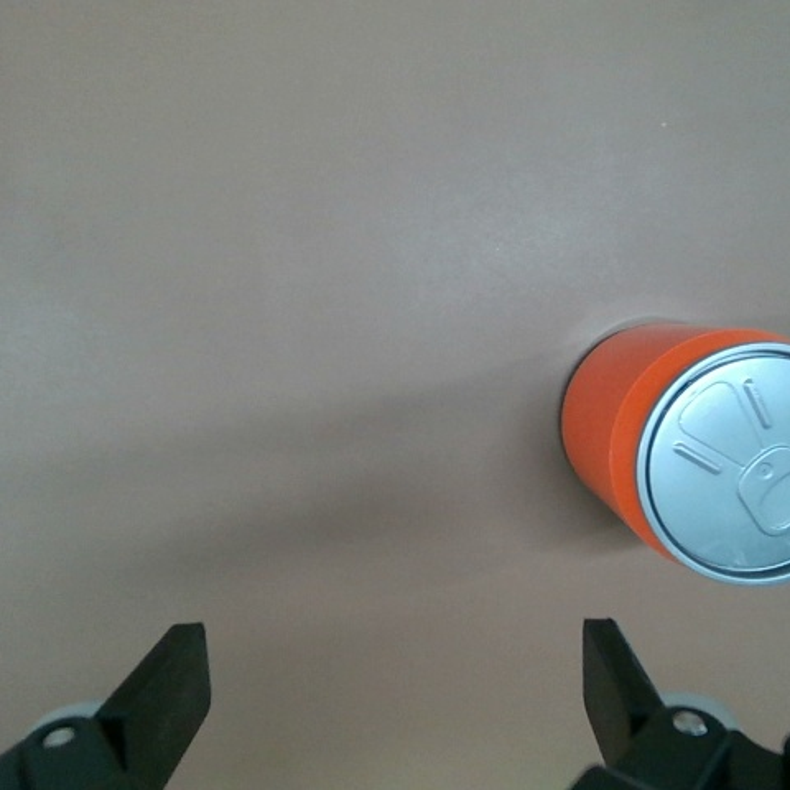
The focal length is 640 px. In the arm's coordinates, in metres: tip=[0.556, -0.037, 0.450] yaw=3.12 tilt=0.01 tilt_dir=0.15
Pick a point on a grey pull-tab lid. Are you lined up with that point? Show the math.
Grey pull-tab lid: pixel (761, 451)
Going straight down, the gripper lands at: (429, 403)
Error right in the image ≈ 0.222 m
Error up in the image ≈ -0.008 m
Image right, in the arm's axes = (cos(yaw), sin(yaw)) = (cos(3.12), sin(3.12)) = (-1.000, 0.022)
Image up, in the arm's axes = (-sin(yaw), cos(yaw)) = (-0.022, -1.000)
Move = error right × image right + error up × image up = 0.222 × (-1.000, 0.022) + (-0.008) × (-0.022, -1.000) = (-0.222, 0.013) m
Goal = tip + move = (0.556, -0.037) + (-0.222, 0.013) = (0.334, -0.024) m
Distance to move = √((-0.222)² + 0.013²) = 0.222 m
Lined up (within 0.02 m)? 0.222 ≥ 0.02, so no
